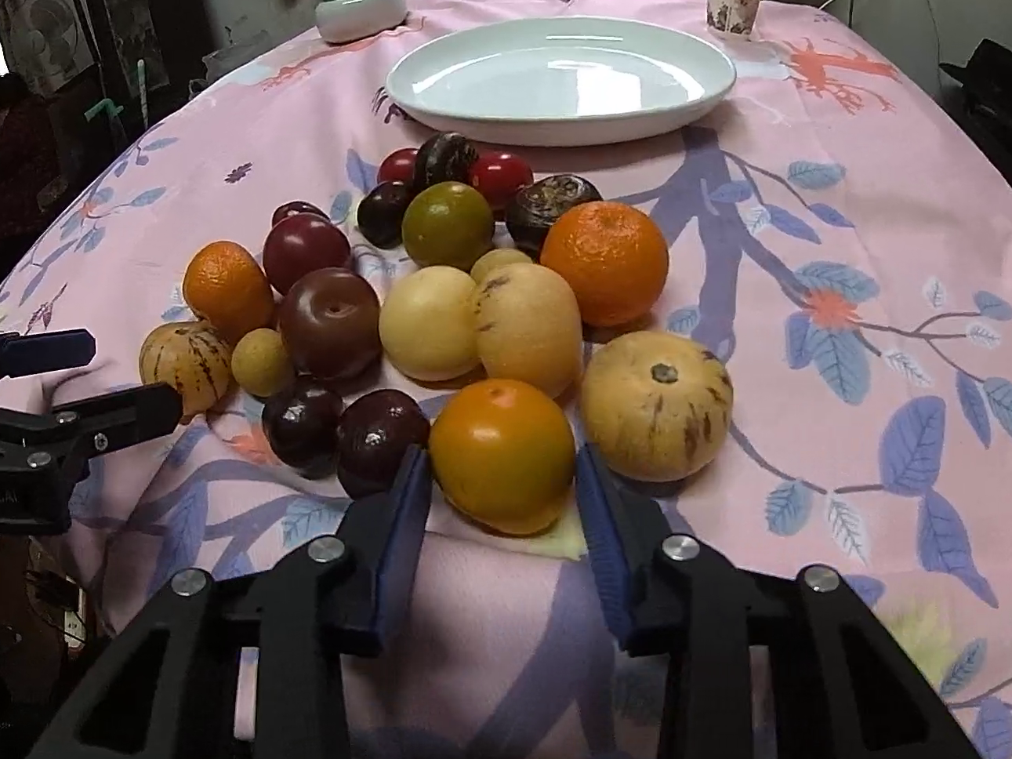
**Question:** To reach where the paper cup sits, must the white oval plate located at (x=560, y=134) move closer to the camera or farther from the camera? Return JSON.
**Answer:** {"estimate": "farther"}

**Question:** On the screen, which way vertically is the small orange located at (x=505, y=452) from the white lidded jar? Up or down? Return JSON.
**Answer:** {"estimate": "down"}

**Question:** How far should the paper cup located at (x=734, y=1) move left/right, up/down and forward/back, in the camera's frame, to reach where the small orange located at (x=505, y=452) is? Use mm. Positive means right and up and forward. Return JSON.
**Answer:** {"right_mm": -245, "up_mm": -387, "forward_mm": -272}

**Question:** To be horizontally centred in the wrist-camera photo, does the striped yellow melon need to move right or left? Return JSON.
**Answer:** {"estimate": "left"}

**Question:** Taking the paper cup as reference, does the white oval plate located at (x=560, y=134) lie to the right or left of it in the picture? Return JSON.
**Answer:** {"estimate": "left"}

